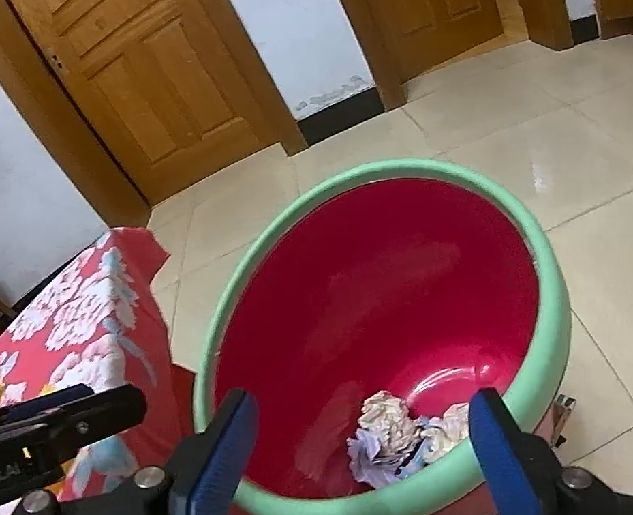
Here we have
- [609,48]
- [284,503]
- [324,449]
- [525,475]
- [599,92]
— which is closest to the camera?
[525,475]

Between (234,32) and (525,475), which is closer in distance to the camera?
(525,475)

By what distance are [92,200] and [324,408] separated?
1726 mm

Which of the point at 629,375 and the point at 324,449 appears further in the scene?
the point at 629,375

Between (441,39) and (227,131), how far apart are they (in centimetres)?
110.7

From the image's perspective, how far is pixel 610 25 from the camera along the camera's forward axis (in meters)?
1.418

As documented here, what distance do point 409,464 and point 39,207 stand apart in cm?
197.8

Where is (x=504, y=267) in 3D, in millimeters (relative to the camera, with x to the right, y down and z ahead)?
(137, 6, 286)

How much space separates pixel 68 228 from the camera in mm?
1777

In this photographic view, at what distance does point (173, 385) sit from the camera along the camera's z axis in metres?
0.371

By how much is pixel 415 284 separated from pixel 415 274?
0.014 metres

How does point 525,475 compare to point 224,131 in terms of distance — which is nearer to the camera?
point 525,475

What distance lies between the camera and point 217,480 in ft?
0.270

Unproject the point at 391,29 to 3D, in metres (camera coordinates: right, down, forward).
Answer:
(0.313, -1.041, 1.685)

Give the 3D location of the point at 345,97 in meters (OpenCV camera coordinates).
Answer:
(0.108, -0.654, 1.621)

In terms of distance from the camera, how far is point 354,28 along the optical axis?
4.725 ft

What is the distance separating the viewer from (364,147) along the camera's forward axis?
59.96 inches

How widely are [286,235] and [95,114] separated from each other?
1.869 metres

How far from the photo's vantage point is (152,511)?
68 millimetres

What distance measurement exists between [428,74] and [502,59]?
1.186ft

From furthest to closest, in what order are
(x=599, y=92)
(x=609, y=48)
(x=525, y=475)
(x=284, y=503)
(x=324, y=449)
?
(x=609, y=48), (x=599, y=92), (x=324, y=449), (x=284, y=503), (x=525, y=475)

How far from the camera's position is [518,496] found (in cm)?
7.0

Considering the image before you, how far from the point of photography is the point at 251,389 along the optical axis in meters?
0.319
